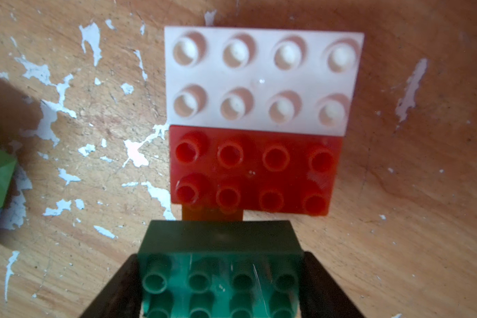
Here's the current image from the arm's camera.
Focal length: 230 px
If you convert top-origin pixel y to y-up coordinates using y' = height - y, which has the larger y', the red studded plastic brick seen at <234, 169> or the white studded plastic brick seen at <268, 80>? the white studded plastic brick
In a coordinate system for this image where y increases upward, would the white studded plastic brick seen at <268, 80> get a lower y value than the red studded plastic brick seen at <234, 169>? no
